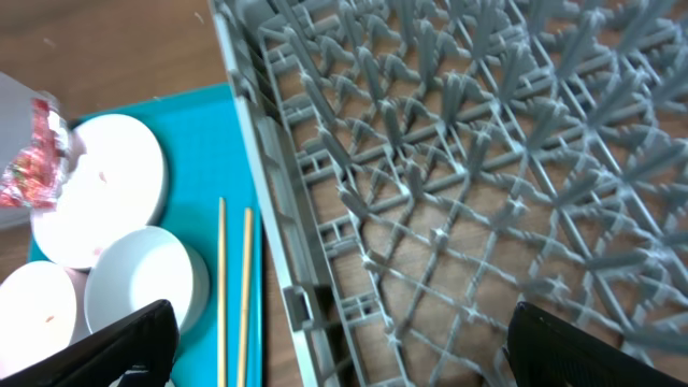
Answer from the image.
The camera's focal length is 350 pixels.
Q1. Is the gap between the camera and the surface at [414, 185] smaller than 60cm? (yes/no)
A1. yes

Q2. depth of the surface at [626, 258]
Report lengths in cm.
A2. Close to 22.3cm.

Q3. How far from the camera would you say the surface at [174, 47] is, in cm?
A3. Approximately 46.9cm.

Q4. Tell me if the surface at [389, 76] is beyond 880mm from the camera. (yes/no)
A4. no

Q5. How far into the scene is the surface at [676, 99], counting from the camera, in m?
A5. I'd say 0.292m.

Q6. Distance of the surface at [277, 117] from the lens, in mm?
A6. Roughly 370mm.

